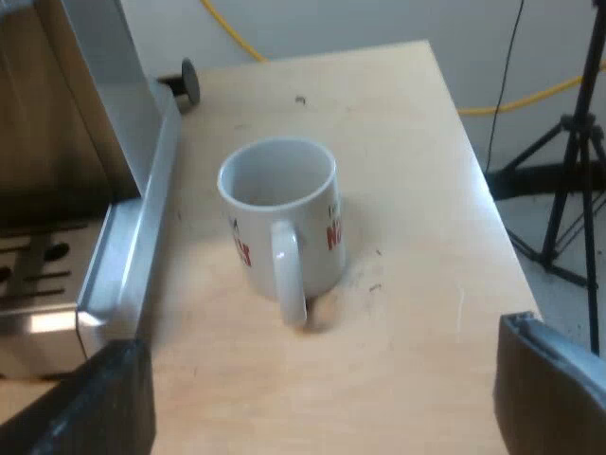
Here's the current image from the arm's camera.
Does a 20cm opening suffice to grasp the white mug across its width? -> yes
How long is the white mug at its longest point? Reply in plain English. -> Maybe 12.0cm.
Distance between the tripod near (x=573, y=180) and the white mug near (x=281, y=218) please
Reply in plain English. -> ~101.5cm
